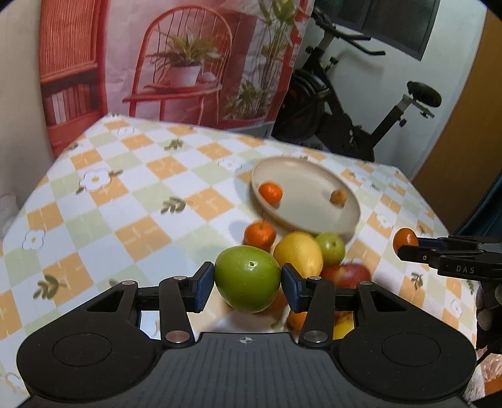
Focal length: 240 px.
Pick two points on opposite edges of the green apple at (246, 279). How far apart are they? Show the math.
Real span ≈ 4.3 cm
Opposite edges: (242, 311), (251, 245)
Apparent span = √((251 − 242)² + (311 − 245)²) = 67 px
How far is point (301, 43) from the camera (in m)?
1.167
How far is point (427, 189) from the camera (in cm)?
77.1
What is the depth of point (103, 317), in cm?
6.2
